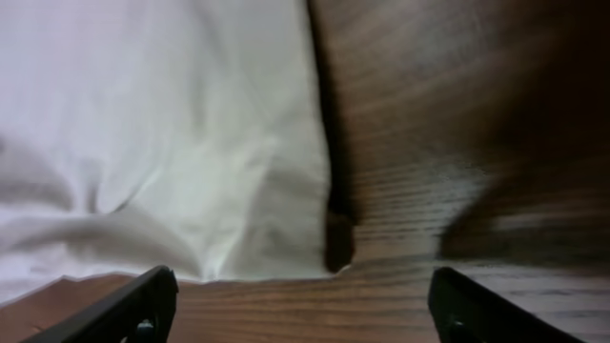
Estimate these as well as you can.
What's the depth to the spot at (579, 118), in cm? 6.9 cm
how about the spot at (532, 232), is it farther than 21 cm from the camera No
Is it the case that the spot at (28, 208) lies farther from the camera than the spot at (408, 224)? Yes
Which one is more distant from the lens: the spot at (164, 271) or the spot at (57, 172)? The spot at (57, 172)
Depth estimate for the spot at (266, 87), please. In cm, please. 10.4 cm
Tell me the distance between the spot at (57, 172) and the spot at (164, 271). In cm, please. 17.4 cm
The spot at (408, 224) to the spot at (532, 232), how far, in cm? 3.4 cm
